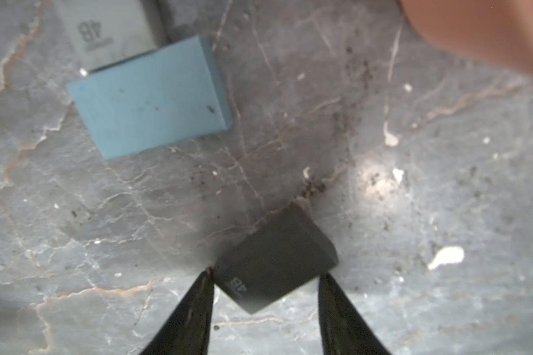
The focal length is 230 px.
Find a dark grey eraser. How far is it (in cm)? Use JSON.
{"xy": [288, 253], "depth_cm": 8.3}
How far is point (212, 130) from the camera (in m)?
0.069
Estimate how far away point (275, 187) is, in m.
0.084
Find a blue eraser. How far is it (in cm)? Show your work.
Position in the image: (153, 101)
Endpoints: (87, 127), (220, 79)
Size in the image = √((220 − 87)² + (127 − 79)²) = 141 px
Physical size ≈ 4.6 cm
Distance = focal length × physical size ÷ size in the image = 230 × 4.6 ÷ 141 = 7.5 cm
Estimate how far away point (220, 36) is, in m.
0.069
